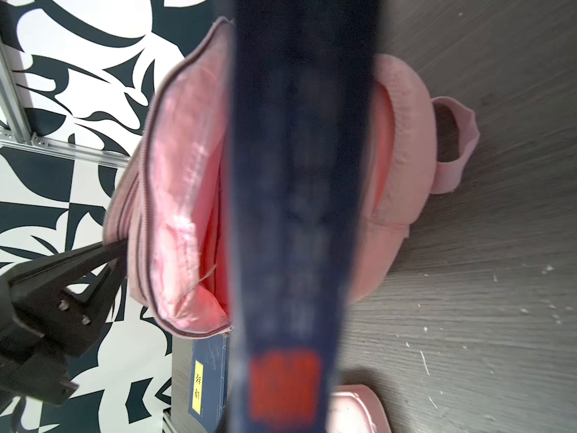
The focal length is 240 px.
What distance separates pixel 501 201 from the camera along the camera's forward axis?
178 millimetres

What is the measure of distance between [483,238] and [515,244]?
17 mm

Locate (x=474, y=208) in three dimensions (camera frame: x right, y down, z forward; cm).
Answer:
(13.6, -0.6, 18.9)

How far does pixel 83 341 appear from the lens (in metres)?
0.171

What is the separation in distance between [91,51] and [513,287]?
680 millimetres

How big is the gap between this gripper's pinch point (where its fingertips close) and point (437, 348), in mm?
168

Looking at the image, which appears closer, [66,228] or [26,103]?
[26,103]

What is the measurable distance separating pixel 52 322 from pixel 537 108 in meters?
0.350

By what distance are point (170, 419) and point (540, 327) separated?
2.805 ft

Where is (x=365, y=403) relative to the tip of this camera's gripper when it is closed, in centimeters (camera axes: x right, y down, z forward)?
(7.4, 10.1, 12.2)

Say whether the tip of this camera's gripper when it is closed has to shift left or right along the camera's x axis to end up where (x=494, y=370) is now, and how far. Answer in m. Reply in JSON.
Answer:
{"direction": "right", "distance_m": 0.146}

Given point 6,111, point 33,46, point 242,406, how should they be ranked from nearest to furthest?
point 242,406 → point 33,46 → point 6,111

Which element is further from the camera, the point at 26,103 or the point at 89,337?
the point at 26,103

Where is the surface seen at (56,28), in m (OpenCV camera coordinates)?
(-0.406, -0.308, 0.397)

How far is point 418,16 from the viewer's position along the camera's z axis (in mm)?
234

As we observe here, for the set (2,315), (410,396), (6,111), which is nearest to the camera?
(2,315)

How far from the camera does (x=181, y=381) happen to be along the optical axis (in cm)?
63.1

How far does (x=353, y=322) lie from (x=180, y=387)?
0.617 metres

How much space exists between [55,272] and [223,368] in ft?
1.205

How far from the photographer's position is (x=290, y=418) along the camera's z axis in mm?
61

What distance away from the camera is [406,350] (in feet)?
0.706

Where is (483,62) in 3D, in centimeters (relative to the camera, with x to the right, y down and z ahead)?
(14.6, -10.8, 19.4)

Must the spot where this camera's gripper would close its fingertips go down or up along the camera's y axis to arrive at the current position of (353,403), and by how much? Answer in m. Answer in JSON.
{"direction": "down", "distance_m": 0.104}

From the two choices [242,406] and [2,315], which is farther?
[2,315]

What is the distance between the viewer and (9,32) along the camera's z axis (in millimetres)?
392

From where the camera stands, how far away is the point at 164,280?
0.142 meters

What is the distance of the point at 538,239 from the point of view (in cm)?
16.3
